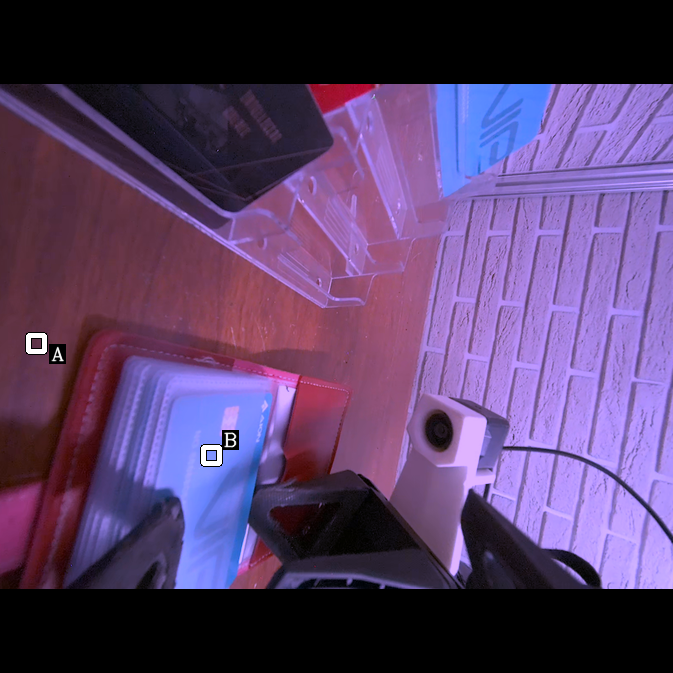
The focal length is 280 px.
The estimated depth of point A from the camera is 70 mm.
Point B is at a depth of 102 mm.
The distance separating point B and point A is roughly 60 mm.
